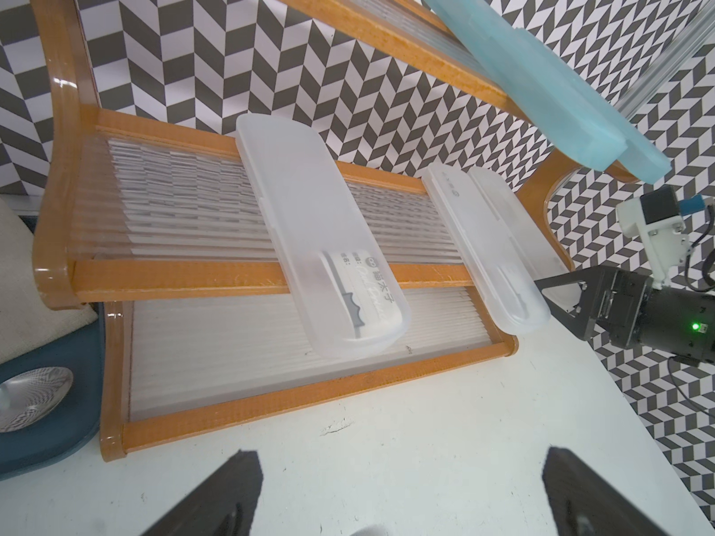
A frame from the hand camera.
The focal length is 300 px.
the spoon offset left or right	Left 25.7 centimeters
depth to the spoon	21.6 centimeters
